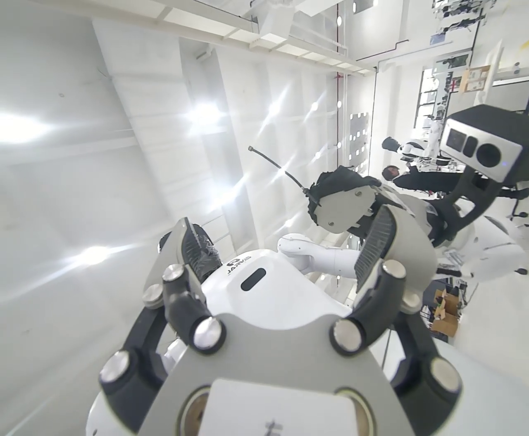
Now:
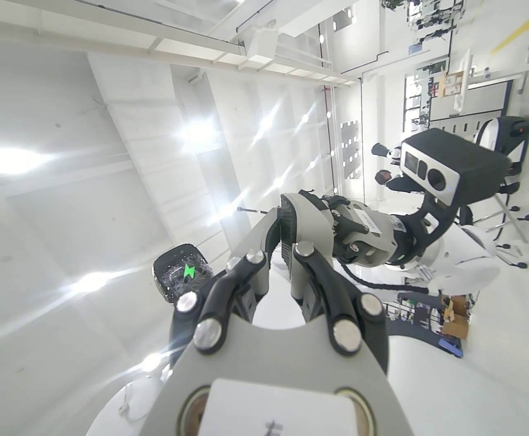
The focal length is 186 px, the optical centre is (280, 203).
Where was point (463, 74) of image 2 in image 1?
[490, 68]
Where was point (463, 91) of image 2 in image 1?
[487, 87]
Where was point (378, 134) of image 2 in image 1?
[389, 129]
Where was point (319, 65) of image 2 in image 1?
[334, 49]
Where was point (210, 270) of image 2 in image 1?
[216, 252]
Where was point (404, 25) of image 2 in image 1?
[429, 12]
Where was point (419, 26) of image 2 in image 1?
[445, 14]
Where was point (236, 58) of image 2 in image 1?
[248, 36]
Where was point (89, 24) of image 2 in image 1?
out of view
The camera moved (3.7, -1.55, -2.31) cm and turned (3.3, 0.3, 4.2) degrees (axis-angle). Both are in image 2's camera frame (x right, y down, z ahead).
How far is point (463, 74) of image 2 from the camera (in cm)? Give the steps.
Match in image 1: (490, 68)
Lens distortion: small
With the camera's turn undone = (490, 68) rotated by (-3.3, -0.3, -4.2) degrees = (470, 70)
Parallax in x = 470 - 463 = 7 px, too small to triangulate
Estimated depth ≈ 190.3 cm
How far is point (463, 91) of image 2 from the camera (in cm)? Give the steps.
Match in image 1: (487, 87)
Lens distortion: small
With the camera's turn undone = (487, 87) rotated by (-3.3, -0.3, -4.2) degrees = (469, 88)
Parallax in x = 469 - 463 = 6 px, too small to triangulate
Estimated depth ≈ 189.6 cm
